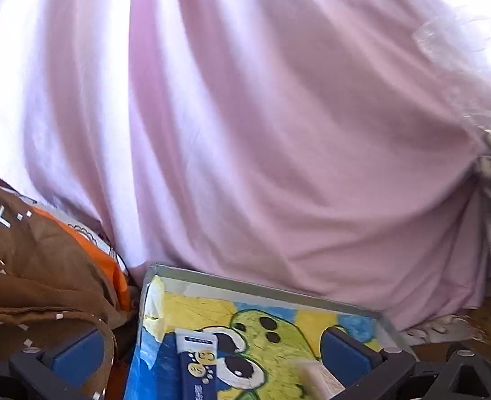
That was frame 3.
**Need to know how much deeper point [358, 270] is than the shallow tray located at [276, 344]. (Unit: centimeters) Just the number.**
8.4

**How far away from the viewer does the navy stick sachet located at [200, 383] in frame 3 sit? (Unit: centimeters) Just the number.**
25.7

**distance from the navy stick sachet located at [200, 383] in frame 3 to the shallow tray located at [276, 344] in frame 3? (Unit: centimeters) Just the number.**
12.7

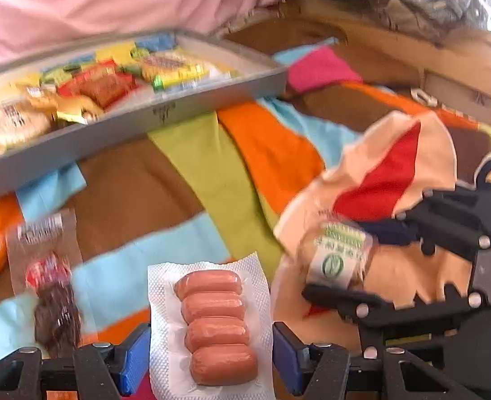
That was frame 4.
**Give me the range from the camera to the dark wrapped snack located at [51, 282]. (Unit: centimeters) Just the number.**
17.6

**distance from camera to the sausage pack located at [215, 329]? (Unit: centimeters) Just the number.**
14.0

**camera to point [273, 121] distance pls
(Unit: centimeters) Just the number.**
35.6

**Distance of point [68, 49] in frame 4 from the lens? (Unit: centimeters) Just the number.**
40.3

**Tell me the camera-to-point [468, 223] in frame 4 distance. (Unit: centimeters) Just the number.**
17.6

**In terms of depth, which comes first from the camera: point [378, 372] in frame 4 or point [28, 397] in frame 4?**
point [28, 397] in frame 4

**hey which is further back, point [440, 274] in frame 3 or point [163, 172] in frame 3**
point [440, 274] in frame 3

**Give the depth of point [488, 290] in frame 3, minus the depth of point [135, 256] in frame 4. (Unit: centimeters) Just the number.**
31.9

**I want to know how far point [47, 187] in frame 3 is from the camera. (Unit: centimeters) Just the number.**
32.3

